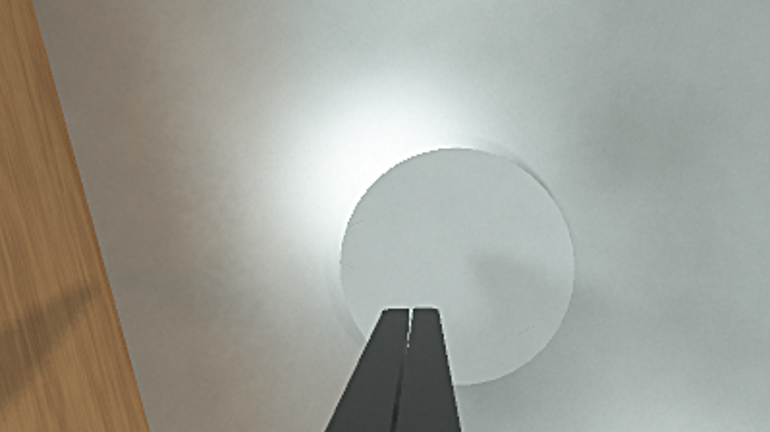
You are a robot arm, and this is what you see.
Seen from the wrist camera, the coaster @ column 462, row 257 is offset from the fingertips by 0.6 in right.
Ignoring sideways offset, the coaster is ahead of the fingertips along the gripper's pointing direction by 2.8 in.
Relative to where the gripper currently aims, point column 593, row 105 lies 2.6 in right and 1.3 in up.
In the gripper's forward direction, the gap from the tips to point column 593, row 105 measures 3.5 in.
